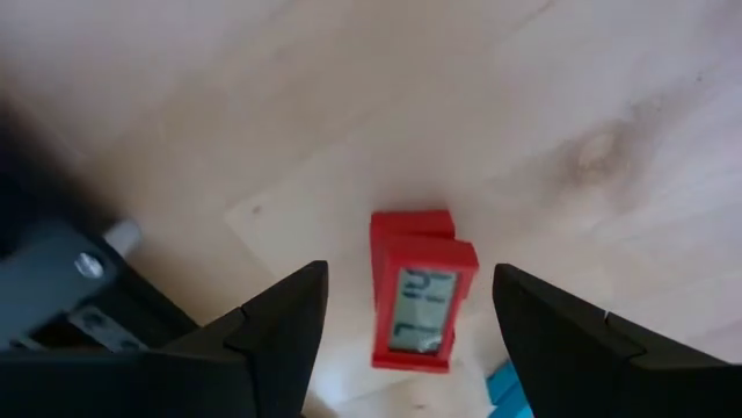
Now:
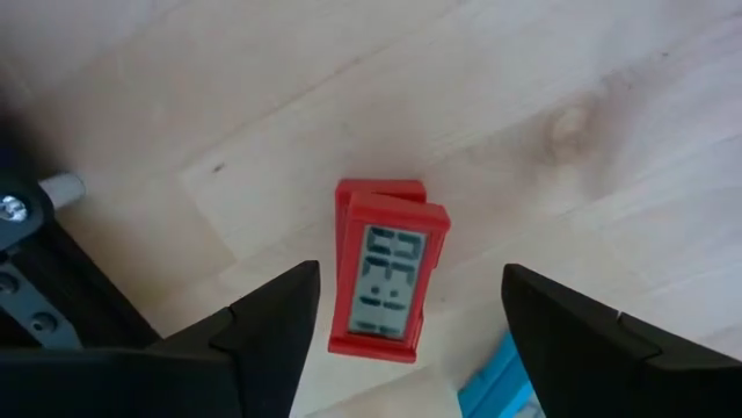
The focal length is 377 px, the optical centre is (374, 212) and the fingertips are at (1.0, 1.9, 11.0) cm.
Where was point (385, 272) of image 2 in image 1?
[419, 303]
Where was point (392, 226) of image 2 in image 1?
[424, 269]
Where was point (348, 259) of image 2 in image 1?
[385, 294]
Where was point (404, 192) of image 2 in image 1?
[433, 229]
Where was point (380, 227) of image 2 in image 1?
[414, 269]
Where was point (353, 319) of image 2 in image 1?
[392, 341]
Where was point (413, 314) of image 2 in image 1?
[446, 335]
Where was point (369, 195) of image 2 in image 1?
[402, 238]
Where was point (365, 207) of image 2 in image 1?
[400, 252]
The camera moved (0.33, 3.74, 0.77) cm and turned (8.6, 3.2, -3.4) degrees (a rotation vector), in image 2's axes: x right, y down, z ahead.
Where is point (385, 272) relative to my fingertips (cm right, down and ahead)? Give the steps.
Match in image 1: (419, 303)
Lens distortion: small
Without the rotation = (419, 303) rotated by (-8.6, -3.2, 3.4) degrees = (392, 367)
Parallax in y = 367 - 272 = 95 px
Pixels from centre = 367 - 212 = 155 px
Depth = (focal length * move down - pixels from centre * move ahead) / parallax = (377 * 3.74 - 155 * 0.77) / 95 = (1409.98 - 119.35) / 95 = 1290.63 / 95 = 13.6 cm
Right of the camera = (x - centre x) * depth / focal length = (385 - 374) * 13.6 / 377 = 0.4 cm
Down from the camera = (y - centre y) * depth / focal length = (272 - 212) * 13.6 / 377 = 2.2 cm
Offset = (right, down, depth) - fingertips = (0.4, 2.2, 13.6) - (1.0, 1.9, 11.0) = (-0.6, 0.3, 2.6) cm
Would the fingertips close on that exact spot? no
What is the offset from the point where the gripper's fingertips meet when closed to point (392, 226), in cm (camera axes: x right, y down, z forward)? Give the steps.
Match in image 1: (424, 269)
Lens distortion: small
Without the rotation = (424, 269) rotated by (-8.6, -3.2, 3.4) degrees = (399, 331)
Parallax in y = 331 - 226 = 105 px
Pixels from centre = 331 - 212 = 119 px
Depth = (focal length * move down - pixels from centre * move ahead) / parallax = (377 * 3.74 - 119 * 0.77) / 105 = (1409.98 - 91.63) / 105 = 1318.35 / 105 = 12.6 cm
Right of the camera = (x - centre x) * depth / focal length = (392 - 374) * 12.6 / 377 = 0.6 cm
Down from the camera = (y - centre y) * depth / focal length = (226 - 212) * 12.6 / 377 = 0.5 cm
Offset = (right, down, depth) - fingertips = (0.6, 0.5, 12.6) - (1.0, 1.9, 11.0) = (-0.4, -1.4, 1.6) cm
Would the fingertips close on that exact spot? no
